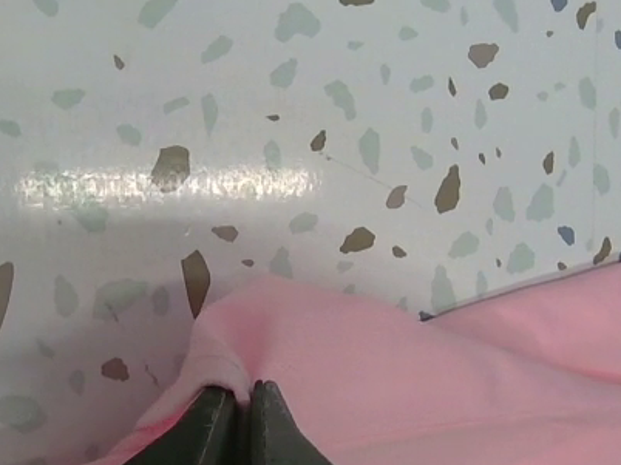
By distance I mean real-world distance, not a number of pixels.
What distance separates pixel (x=522, y=44) from pixel (x=334, y=224)? No need to be exact.

0.15 m

Range to pixel (x=615, y=376)? No need to be exact.

0.36 m

Pixel (x=184, y=203) and pixel (x=349, y=96): distance? No need to be exact.

0.09 m

